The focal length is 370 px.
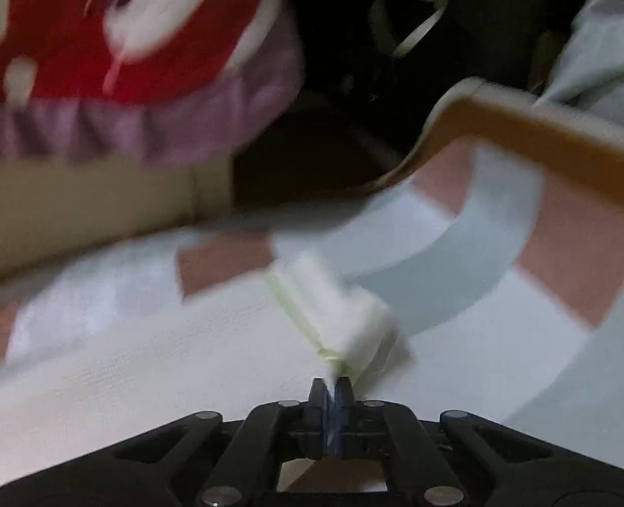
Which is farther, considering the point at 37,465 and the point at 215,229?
the point at 215,229

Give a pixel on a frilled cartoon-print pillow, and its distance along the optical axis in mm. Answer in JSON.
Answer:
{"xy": [99, 78], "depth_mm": 213}

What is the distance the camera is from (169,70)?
8.61 inches

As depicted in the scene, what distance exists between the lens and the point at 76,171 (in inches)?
10.88

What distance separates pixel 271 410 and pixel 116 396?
14.6 cm

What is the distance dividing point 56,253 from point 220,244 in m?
0.177

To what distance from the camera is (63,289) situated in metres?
0.267

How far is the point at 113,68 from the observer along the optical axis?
210 mm

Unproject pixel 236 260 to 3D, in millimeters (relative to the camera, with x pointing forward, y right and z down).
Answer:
(292, -60, 5)

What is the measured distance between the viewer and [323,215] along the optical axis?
0.336 metres

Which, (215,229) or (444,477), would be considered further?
(215,229)

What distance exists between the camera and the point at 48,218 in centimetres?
29.0

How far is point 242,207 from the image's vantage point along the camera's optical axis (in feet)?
1.159

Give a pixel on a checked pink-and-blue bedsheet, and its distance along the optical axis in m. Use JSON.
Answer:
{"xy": [499, 234], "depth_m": 0.253}

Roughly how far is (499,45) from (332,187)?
208 millimetres

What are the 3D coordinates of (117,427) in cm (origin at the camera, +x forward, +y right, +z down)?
(17.0, -11.0, 9.2)

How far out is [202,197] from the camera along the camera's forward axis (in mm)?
338

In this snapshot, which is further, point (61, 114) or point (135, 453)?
point (61, 114)

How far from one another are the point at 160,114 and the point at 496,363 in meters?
0.269
